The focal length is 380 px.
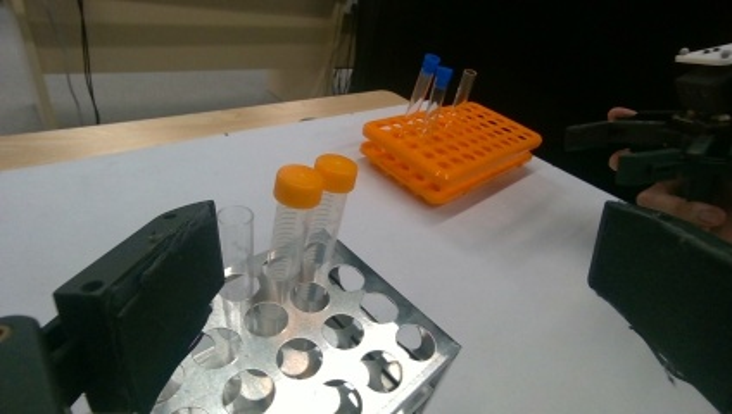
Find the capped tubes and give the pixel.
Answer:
(315, 214)

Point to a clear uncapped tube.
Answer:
(235, 247)

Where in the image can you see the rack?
[406,345]

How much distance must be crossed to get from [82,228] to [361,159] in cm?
28.2

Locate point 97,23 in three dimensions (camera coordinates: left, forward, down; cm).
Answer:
(88.3, 122.5, -60.6)

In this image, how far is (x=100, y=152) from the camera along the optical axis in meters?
0.388

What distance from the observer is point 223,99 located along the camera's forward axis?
6.818 feet

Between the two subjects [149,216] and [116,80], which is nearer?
[149,216]

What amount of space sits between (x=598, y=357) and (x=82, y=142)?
20.73 inches

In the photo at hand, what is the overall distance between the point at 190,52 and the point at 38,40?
0.456 metres

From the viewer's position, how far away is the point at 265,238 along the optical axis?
12.20 inches

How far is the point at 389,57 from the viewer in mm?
1497

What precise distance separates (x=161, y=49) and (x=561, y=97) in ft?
4.532

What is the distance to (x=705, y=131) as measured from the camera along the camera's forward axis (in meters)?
0.294

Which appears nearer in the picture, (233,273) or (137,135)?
(233,273)

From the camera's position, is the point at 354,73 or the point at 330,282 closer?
the point at 330,282

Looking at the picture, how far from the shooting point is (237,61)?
1.596 m

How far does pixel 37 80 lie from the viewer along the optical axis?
122.5 centimetres

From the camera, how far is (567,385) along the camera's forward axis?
25.7cm

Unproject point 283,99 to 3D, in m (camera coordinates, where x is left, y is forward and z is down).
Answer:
(0.478, 2.194, -0.632)
